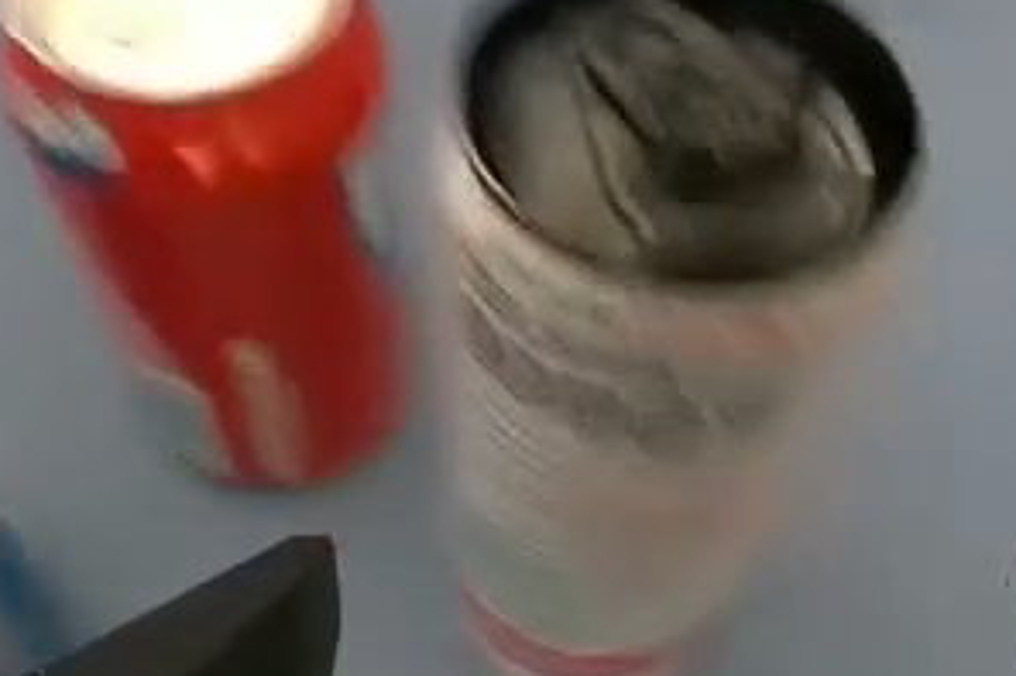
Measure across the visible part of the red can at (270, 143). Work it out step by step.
True size ~ 5.5 cm
Endpoints: (77, 236), (384, 90)
Size in the image = sqrt((384 - 77)**2 + (236 - 90)**2) = 340 px
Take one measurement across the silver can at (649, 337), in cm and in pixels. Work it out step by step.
True size ~ 4.1 cm
Endpoints: (457, 309), (830, 365)
Size in the image = sqrt((830 - 457)**2 + (365 - 309)**2) = 377 px
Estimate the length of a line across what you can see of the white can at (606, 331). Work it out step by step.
True size ~ 4.1 cm
Endpoints: (458, 306), (830, 370)
Size in the image = sqrt((830 - 458)**2 + (370 - 306)**2) = 377 px
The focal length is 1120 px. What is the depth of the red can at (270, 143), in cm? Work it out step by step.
Depth = focal length * true size / size in the image = 1120 * 5.5 / 340 = 18.1 cm
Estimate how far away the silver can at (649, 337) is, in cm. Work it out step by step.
Depth = focal length * true size / size in the image = 1120 * 4.1 / 377 = 12.2 cm
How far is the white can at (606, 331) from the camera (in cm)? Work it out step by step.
Depth = focal length * true size / size in the image = 1120 * 4.1 / 377 = 12.2 cm
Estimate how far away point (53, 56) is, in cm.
16.3
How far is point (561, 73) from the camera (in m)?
0.13
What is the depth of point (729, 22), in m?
0.13
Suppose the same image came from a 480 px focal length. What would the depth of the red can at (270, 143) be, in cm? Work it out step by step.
Depth = focal length * true size / size in the image = 480 * 5.5 / 340 = 7.8 cm
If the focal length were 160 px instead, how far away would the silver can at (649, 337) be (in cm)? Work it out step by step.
Depth = focal length * true size / size in the image = 160 * 4.1 / 377 = 1.7 cm
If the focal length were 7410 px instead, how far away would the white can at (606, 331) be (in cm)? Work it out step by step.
Depth = focal length * true size / size in the image = 7410 * 4.1 / 377 = 80.6 cm
